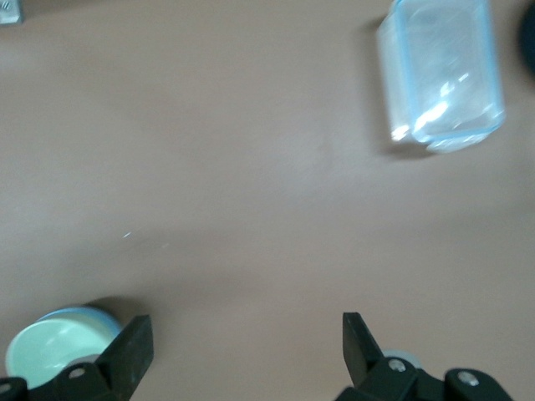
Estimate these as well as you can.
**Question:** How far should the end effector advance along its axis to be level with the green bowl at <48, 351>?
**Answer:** ~23.8 centimetres

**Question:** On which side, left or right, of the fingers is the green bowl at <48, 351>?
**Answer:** left

